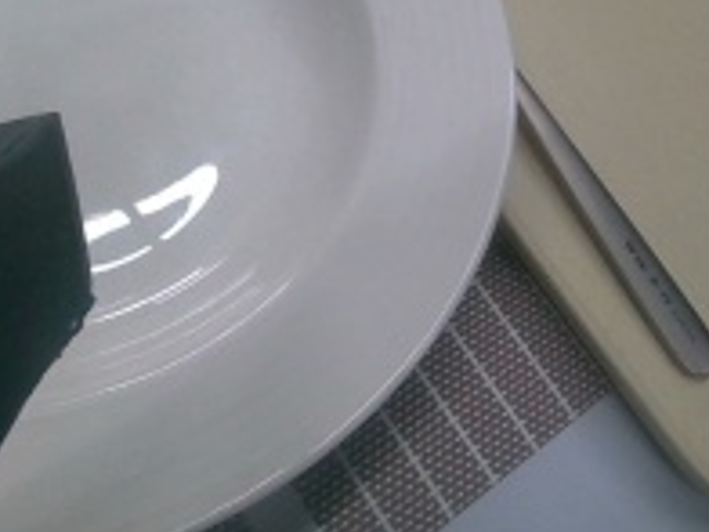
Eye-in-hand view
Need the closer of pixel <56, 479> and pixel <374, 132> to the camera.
Pixel <56, 479>.
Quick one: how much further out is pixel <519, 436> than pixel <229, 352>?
~2.7 centimetres.
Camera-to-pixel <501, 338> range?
~19.0 centimetres.
